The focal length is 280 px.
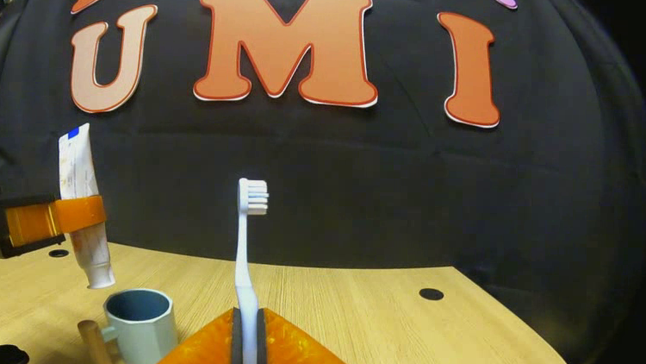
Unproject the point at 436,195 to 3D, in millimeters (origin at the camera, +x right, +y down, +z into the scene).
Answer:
(228, 27, 514)

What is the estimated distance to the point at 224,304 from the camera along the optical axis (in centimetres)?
35.0

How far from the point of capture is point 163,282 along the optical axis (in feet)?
1.235

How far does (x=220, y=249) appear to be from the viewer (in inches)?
20.53

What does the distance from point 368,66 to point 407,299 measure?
45.7 cm

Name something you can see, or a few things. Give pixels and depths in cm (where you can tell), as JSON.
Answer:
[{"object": "cup", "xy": [138, 325], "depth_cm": 16.4}, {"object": "wooden table", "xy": [379, 341], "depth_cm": 30.5}, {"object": "toothbrush", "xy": [245, 263]}]

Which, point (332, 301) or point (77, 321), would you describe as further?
point (332, 301)

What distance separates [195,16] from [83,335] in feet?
2.008

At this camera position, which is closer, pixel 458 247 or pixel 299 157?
pixel 299 157

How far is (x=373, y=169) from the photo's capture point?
49.8 centimetres

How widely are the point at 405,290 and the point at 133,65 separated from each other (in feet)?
2.445

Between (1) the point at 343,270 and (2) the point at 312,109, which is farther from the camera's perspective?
(1) the point at 343,270

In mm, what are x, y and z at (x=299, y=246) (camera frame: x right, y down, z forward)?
(-43, 144, 531)

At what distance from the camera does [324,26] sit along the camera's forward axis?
1.424 ft

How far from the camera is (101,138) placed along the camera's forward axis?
1.499 feet

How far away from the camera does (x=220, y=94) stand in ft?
1.490

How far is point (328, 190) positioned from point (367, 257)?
0.181 m

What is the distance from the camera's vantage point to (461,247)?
0.545 meters
